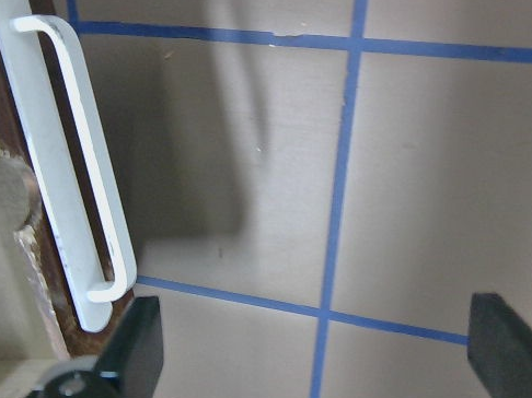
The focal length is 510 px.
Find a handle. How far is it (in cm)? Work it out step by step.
Location: (16, 26)
Endpoints: (32, 159), (105, 138)
Span in pixels = √((105 − 32)² + (159 − 138)²) = 76 px
True span ≈ 4.0 cm
Depth = focal length × true span / span in pixels = 510 × 4.0 / 76 = 26.8 cm
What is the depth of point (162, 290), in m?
0.499
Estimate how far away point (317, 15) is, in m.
0.377
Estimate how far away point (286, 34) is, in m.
0.388
